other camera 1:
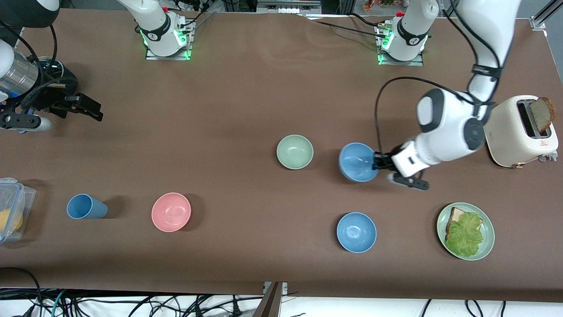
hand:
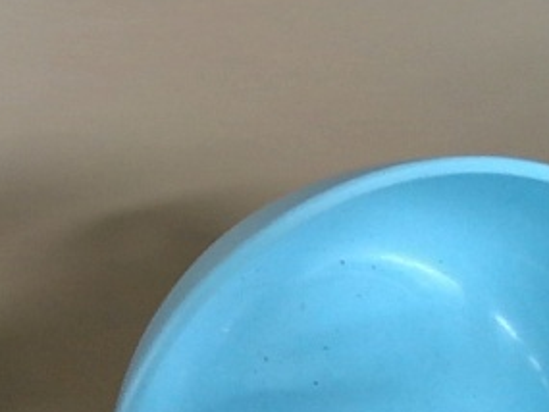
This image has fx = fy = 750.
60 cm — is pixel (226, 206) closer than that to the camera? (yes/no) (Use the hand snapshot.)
Yes.
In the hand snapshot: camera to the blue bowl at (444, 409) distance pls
Roughly 19.1 cm.
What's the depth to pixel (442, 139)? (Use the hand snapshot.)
Roughly 34.8 cm.
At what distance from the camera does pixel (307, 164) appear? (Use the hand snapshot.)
Roughly 31.7 cm.
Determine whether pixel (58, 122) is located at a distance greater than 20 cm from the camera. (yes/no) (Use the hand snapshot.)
Yes.
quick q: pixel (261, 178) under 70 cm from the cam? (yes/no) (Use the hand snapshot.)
Yes.
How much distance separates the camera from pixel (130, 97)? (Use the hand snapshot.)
Roughly 27.7 cm.
